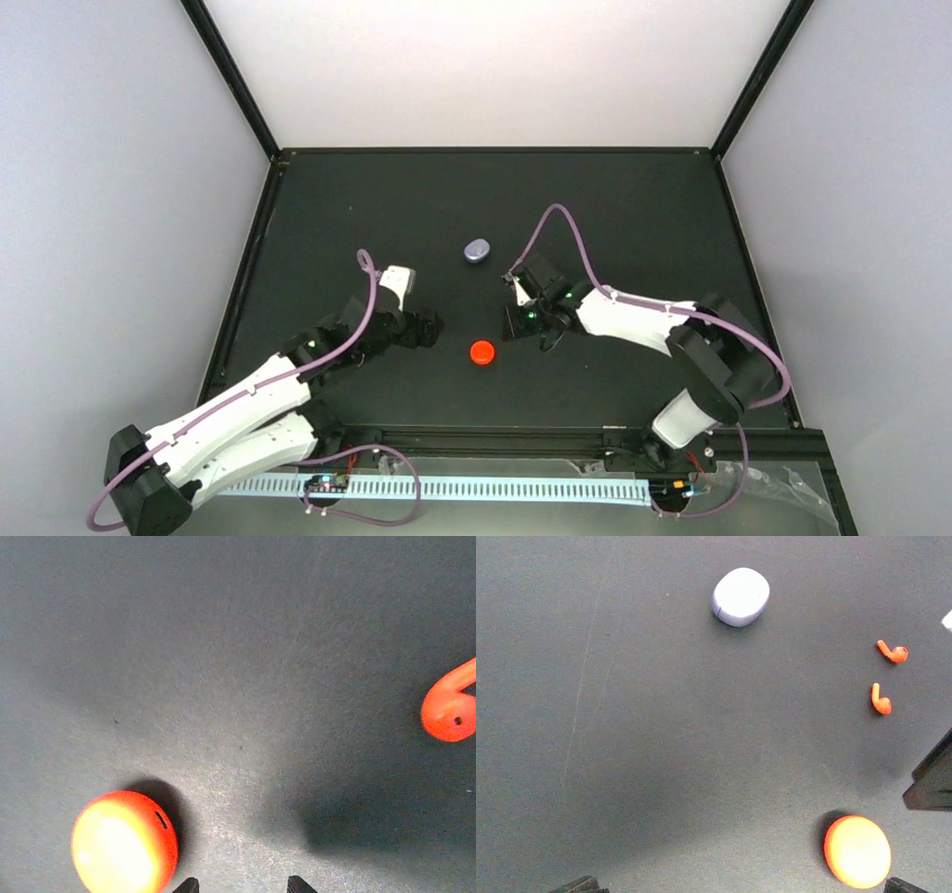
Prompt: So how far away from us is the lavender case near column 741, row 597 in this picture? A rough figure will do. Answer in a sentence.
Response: The z-distance from the camera to the lavender case near column 741, row 597 is 12 in.

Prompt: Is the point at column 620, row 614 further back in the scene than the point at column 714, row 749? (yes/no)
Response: yes

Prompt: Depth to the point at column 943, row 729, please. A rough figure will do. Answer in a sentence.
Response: Relative to the camera, the point at column 943, row 729 sits at a depth of 12 in.

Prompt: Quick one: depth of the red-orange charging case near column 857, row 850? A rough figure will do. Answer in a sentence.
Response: The range from the camera to the red-orange charging case near column 857, row 850 is 9 in.

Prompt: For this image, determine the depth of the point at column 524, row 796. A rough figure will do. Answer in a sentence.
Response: The photo places the point at column 524, row 796 at a depth of 9 in.

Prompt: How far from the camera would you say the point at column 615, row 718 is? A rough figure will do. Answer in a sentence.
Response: The range from the camera to the point at column 615, row 718 is 10 in.

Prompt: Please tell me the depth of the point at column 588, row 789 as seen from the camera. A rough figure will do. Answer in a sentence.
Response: The estimated depth of the point at column 588, row 789 from the camera is 9 in.

